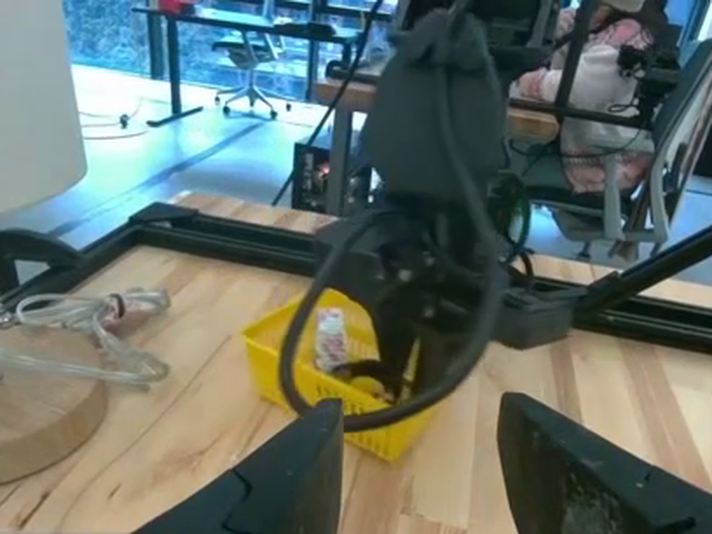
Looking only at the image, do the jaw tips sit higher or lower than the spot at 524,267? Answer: lower
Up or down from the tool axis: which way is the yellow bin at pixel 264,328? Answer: down
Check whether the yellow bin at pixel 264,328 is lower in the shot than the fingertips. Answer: no
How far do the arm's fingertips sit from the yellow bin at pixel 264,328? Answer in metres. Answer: 0.358 m
